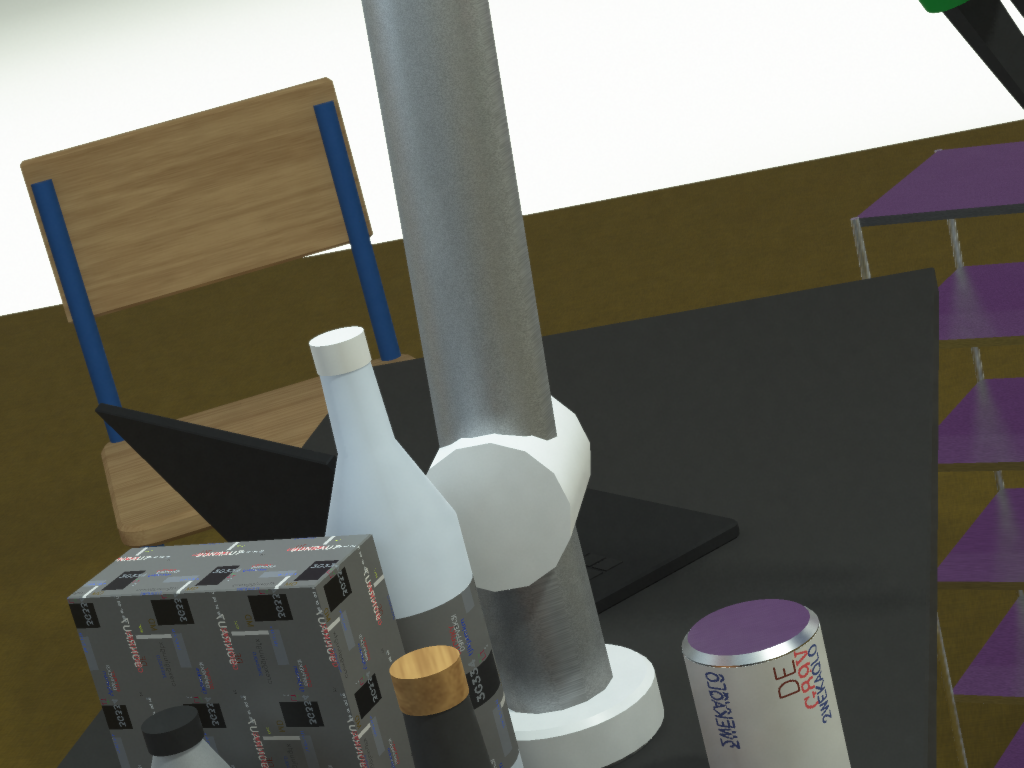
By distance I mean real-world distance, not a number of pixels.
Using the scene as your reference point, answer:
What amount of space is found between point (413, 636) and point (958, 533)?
205.9 cm

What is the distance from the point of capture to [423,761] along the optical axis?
0.905m

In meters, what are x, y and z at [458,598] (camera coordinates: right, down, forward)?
(-0.029, 0.117, 1.185)

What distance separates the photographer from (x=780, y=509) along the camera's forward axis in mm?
1600

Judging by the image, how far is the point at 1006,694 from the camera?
2319 mm

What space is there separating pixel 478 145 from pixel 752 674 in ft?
1.054

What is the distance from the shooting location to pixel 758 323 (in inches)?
81.00

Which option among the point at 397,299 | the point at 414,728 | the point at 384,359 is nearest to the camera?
the point at 414,728

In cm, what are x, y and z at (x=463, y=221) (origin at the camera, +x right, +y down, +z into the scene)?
(-2.7, -8.9, 119.8)

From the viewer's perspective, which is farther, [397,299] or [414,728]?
[397,299]

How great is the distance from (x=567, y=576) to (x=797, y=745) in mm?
196

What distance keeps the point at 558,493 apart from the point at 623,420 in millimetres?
659

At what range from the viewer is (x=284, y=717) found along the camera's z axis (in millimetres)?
1138

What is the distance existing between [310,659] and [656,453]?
2.312ft

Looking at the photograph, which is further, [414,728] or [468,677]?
[468,677]

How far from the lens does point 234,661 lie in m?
1.138

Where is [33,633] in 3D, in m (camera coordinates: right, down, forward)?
(-0.798, 0.416, 3.633)

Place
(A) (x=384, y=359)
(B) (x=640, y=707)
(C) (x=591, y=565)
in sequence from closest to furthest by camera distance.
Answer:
(B) (x=640, y=707)
(C) (x=591, y=565)
(A) (x=384, y=359)

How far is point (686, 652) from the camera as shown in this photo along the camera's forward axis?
1.149 metres

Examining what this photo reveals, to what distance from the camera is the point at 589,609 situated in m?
1.290

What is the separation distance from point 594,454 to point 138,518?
0.913 meters

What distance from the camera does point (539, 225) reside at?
5.610m
